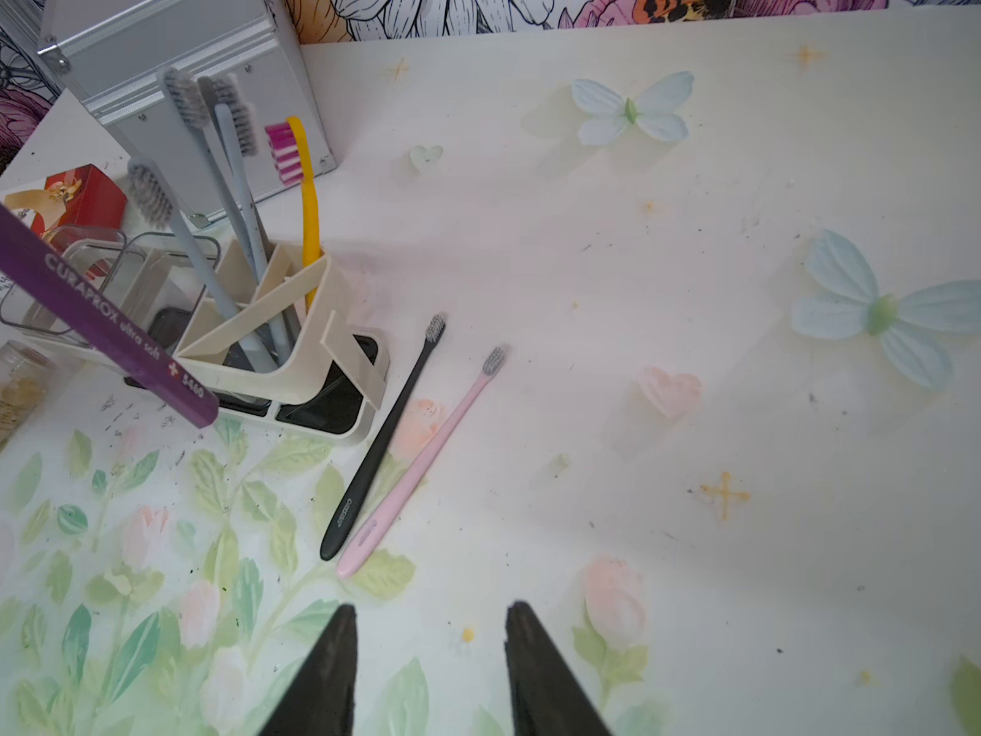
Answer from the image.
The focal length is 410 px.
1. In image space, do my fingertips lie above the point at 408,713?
yes
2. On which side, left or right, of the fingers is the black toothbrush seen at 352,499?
left
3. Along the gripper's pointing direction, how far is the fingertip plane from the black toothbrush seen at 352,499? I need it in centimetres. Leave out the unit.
16.1
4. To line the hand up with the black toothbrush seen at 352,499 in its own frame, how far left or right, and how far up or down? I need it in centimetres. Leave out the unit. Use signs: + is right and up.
-5.6, -10.8
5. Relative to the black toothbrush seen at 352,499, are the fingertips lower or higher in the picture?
lower
